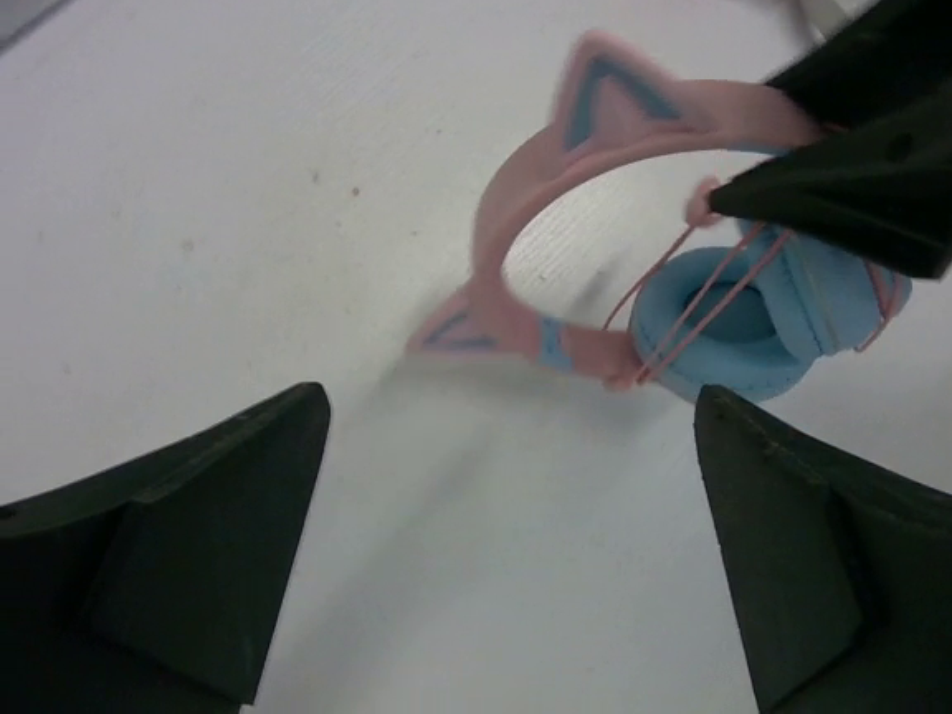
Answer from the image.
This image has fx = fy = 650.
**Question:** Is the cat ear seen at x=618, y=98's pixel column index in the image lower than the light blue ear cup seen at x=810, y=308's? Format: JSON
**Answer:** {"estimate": "yes"}

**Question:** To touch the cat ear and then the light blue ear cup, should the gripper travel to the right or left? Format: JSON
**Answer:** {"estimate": "right"}

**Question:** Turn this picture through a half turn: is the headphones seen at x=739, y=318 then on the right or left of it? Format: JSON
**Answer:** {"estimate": "left"}

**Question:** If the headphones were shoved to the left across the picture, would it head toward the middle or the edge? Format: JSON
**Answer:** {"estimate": "the middle"}

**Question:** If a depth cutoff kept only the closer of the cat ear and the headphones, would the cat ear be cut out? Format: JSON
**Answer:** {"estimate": "no"}

